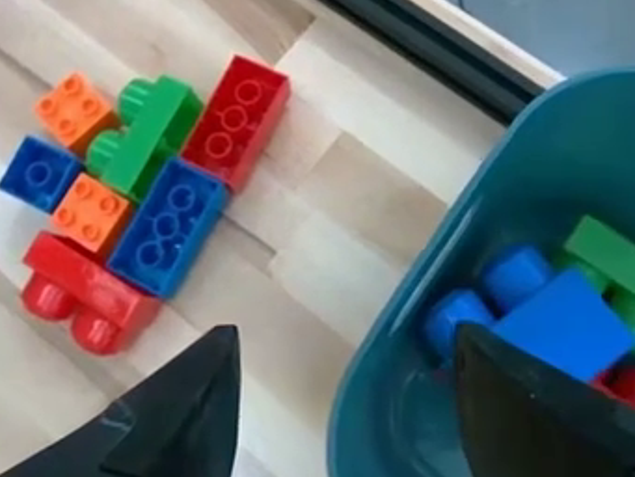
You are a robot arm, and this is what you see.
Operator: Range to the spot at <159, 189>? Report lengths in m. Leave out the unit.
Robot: 0.303
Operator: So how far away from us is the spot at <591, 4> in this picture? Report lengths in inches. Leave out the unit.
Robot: 49.4
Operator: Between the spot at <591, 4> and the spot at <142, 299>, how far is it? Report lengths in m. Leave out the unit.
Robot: 1.270
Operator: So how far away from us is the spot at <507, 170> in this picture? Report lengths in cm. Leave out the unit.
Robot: 22.5
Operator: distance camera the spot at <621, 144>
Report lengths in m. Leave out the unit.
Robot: 0.233
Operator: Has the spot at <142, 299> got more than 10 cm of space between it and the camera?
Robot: Yes.
